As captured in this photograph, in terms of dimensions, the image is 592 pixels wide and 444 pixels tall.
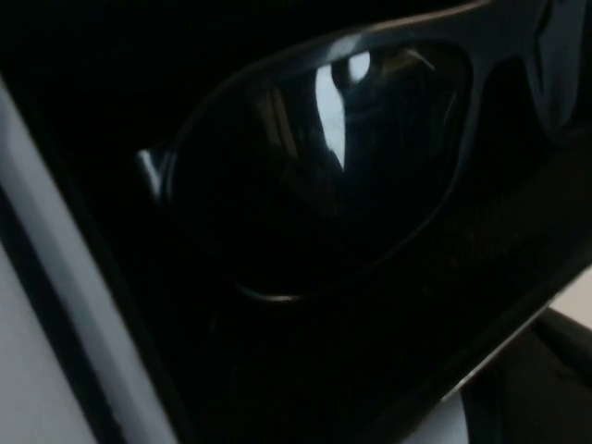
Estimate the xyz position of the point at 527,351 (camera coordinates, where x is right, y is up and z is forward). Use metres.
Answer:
(0.038, -0.020, 0.090)

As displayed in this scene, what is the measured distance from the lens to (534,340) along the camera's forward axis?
9.3cm

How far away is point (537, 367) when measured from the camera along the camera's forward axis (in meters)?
0.09

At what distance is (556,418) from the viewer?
72mm

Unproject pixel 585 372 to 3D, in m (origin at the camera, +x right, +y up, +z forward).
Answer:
(0.044, -0.021, 0.084)

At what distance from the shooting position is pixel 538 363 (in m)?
0.09

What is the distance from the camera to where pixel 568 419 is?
0.07 m

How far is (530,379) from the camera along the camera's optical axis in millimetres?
82

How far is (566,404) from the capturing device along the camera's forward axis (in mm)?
76

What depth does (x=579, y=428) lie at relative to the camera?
6.9 cm

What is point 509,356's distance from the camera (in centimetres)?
8.9
